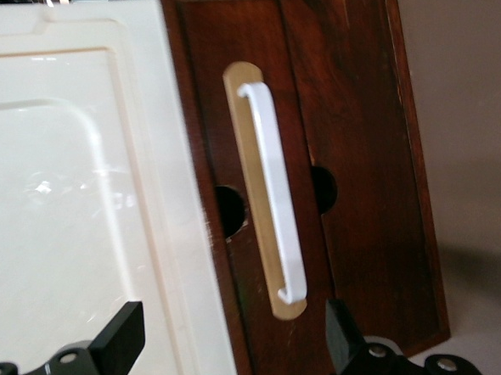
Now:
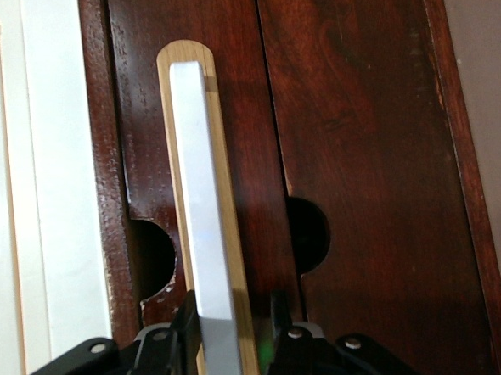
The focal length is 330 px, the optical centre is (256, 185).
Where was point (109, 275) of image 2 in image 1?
[208, 222]
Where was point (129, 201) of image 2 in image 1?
[214, 173]
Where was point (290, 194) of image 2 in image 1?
[313, 164]
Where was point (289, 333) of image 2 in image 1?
on the gripper
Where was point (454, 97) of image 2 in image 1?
[408, 97]
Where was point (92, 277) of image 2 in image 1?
[195, 225]
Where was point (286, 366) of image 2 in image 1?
on the gripper
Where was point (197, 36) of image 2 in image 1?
[249, 58]
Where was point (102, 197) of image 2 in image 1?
[197, 171]
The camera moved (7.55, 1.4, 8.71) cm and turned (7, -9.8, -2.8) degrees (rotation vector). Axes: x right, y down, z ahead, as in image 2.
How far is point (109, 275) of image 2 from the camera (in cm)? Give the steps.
In image 1: (208, 222)
Lens distortion: small
Corrected for the turn = (208, 222) rotated by (-7, 9.8, 2.8) degrees = (262, 262)
Disparity in x = 262 - 109 = 153 px
Pixels from centre = 262 - 256 = 6 px
Depth = (focal length × move right - pixels from centre × move ahead) / disparity = (330 × 7.55 - 6 × 8.71) / 153 = (2491.5 - 52.26) / 153 = 2439.24 / 153 = 15.9 cm
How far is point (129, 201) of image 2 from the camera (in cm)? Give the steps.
In image 1: (214, 173)
Lens distortion: small
Corrected for the turn = (214, 173) rotated by (-7, 9.8, 2.8) degrees = (270, 213)
Disparity in x = 270 - 129 = 141 px
Pixels from centre = 270 - 256 = 14 px
Depth = (focal length × move right - pixels from centre × move ahead) / disparity = (330 × 7.55 - 14 × 8.71) / 141 = (2491.5 - 121.94) / 141 = 2369.56 / 141 = 16.8 cm
